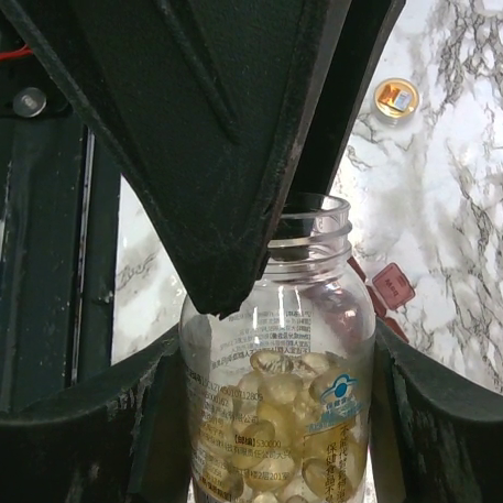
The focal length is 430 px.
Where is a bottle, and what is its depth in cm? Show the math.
Pixel: (281, 371)
Opposite edges: (184, 361), (372, 361)
Apparent span = 372 - 184 = 188 px
Physical span: about 4.8 cm
Depth = focal length * physical span / apparent span = 430 * 4.8 / 188 = 11.0 cm
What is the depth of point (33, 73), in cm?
39.5
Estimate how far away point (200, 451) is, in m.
0.109
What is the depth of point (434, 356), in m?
0.334
